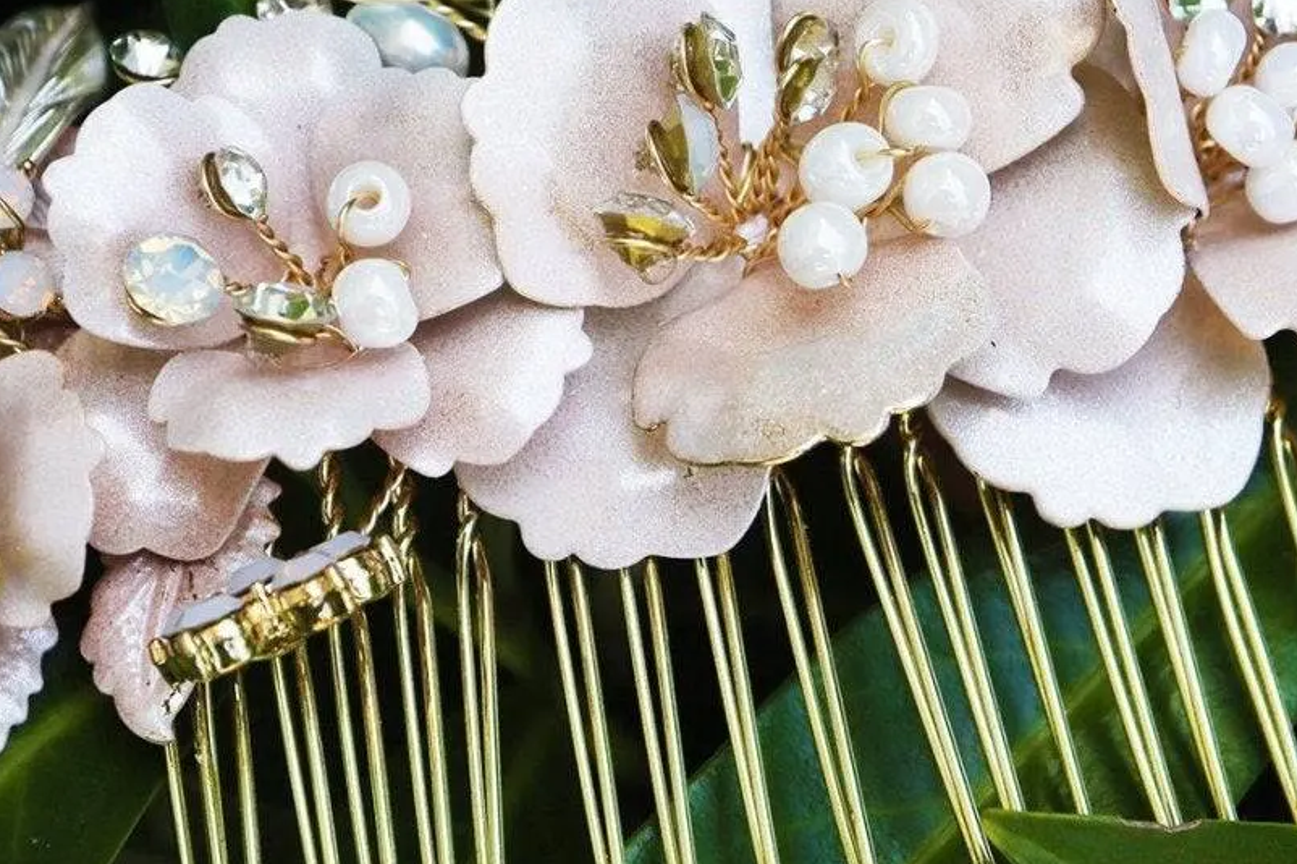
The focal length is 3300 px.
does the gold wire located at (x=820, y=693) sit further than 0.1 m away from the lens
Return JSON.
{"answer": true}

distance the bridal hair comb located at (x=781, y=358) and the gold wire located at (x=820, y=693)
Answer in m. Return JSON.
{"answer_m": 0.024}

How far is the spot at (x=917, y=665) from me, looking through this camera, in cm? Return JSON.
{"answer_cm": 21.8}

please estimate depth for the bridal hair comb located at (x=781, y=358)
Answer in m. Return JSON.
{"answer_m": 0.210}

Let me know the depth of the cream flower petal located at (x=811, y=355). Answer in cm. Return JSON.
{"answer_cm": 21.0}

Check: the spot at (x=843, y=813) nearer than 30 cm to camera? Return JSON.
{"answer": true}

